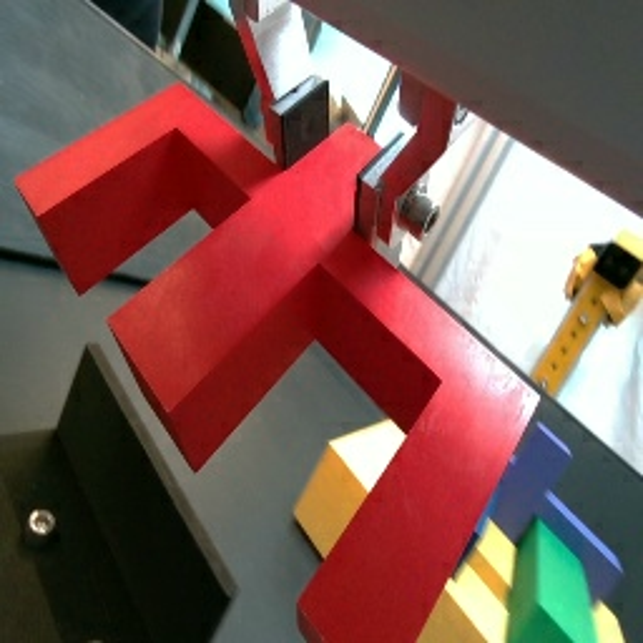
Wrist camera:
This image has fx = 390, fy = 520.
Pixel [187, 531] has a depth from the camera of 16 centimetres.
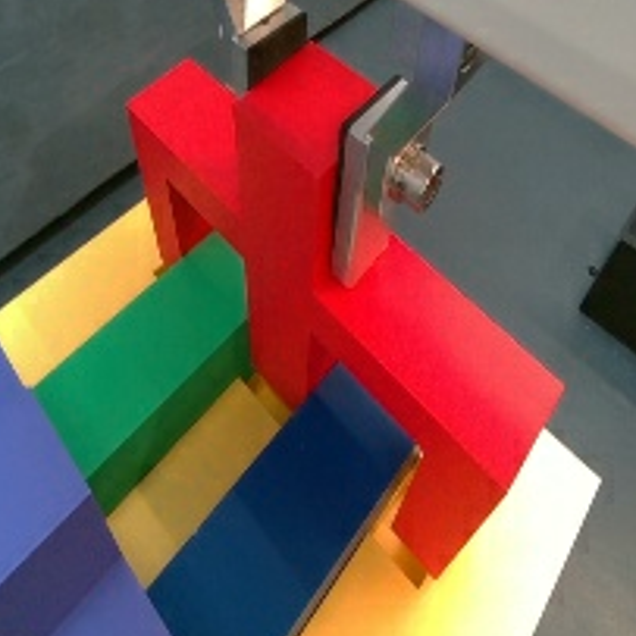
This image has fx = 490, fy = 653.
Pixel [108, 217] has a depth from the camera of 32 centimetres.
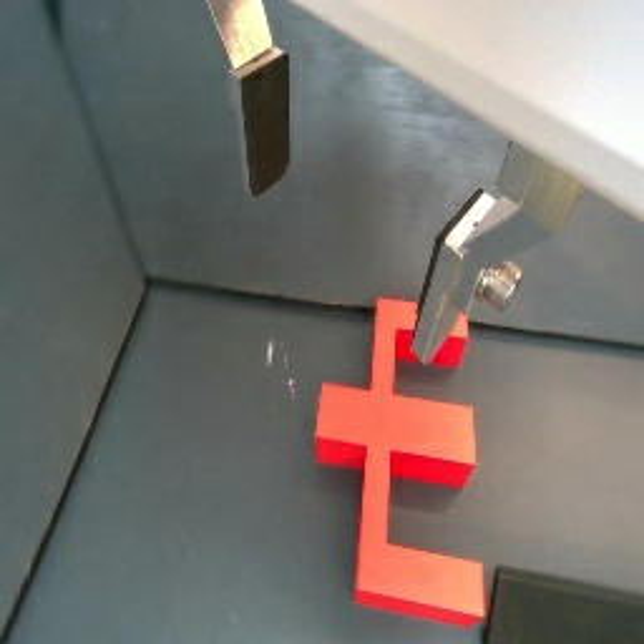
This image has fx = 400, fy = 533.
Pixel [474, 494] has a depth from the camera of 26 centimetres.
